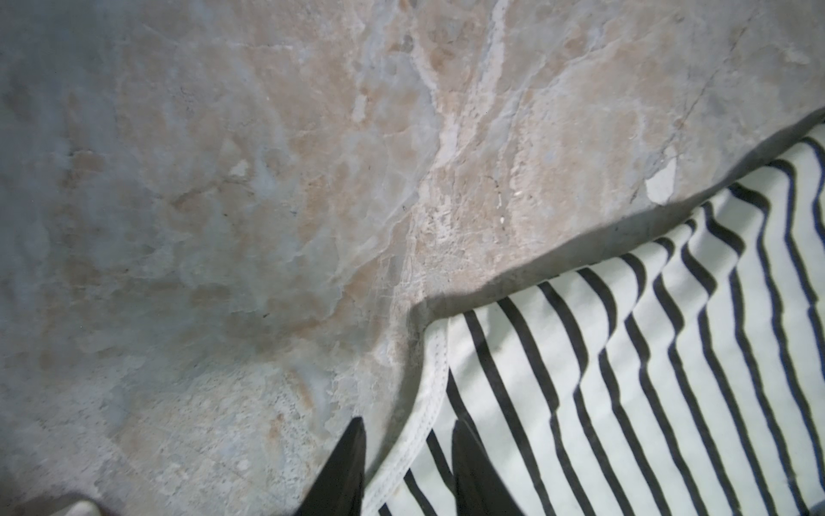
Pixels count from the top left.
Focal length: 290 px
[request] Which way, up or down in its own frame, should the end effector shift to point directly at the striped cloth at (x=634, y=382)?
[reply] down
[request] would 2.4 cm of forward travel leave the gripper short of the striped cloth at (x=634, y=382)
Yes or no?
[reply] yes
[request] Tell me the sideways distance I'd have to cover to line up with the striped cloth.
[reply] right by 11.8 cm
